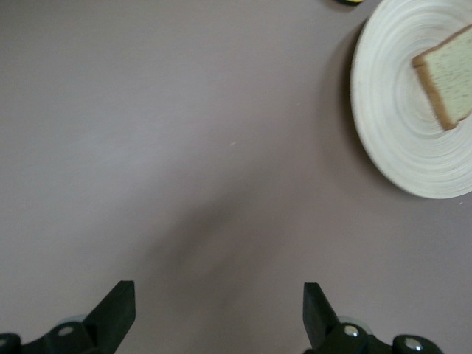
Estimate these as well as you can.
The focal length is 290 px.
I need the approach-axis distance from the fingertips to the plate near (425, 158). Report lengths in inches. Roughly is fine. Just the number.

10

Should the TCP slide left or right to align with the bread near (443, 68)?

right

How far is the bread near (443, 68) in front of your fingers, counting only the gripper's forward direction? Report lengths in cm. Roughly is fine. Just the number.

26

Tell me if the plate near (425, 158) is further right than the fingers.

Yes

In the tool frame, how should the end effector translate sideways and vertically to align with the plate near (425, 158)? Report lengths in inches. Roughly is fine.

right 11; up 3

